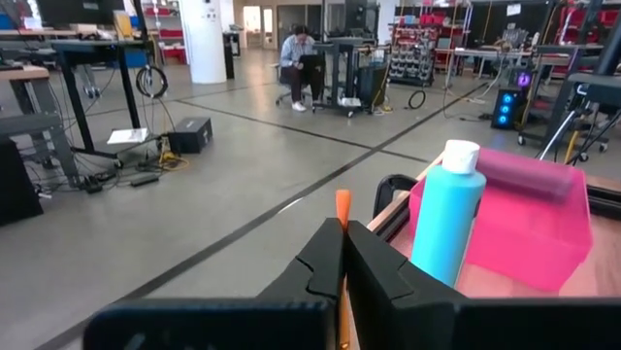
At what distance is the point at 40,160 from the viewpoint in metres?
2.303

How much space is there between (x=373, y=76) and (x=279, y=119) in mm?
1384

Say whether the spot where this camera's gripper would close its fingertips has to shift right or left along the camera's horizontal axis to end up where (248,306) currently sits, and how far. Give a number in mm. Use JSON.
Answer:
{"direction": "left", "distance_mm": 17}

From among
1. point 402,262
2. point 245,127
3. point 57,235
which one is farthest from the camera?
point 245,127

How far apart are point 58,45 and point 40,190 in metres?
1.040

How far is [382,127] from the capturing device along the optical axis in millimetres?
3646

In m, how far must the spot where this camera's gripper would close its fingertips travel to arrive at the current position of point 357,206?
2.025

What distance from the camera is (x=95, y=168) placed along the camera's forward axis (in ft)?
8.285

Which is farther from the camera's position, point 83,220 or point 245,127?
point 245,127

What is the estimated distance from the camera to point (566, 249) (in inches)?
12.07

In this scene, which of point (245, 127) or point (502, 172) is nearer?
point (502, 172)

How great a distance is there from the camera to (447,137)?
3348 millimetres

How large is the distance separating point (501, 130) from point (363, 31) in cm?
197.8

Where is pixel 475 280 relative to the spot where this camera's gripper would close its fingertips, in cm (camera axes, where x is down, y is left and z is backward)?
(9.6, -17.3, -24.1)

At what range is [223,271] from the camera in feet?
5.091

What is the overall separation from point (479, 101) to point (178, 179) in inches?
175.95

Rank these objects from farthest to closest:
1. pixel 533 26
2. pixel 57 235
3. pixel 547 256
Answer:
pixel 533 26 → pixel 57 235 → pixel 547 256

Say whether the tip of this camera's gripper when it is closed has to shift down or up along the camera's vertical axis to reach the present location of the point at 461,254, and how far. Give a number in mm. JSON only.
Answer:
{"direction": "down", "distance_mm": 53}

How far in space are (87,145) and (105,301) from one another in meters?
1.696

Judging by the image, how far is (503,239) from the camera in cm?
34.0

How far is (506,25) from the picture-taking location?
457.4cm

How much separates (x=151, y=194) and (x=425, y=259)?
2.297m

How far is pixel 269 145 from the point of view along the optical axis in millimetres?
3117

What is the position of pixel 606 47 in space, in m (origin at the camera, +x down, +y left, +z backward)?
(-0.358, -0.807, -0.857)

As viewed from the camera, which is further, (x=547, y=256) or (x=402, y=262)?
(x=547, y=256)

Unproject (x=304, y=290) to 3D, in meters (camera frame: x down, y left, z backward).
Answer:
(0.022, 0.002, -0.061)

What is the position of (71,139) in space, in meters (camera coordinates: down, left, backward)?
(-0.332, 2.095, -2.693)
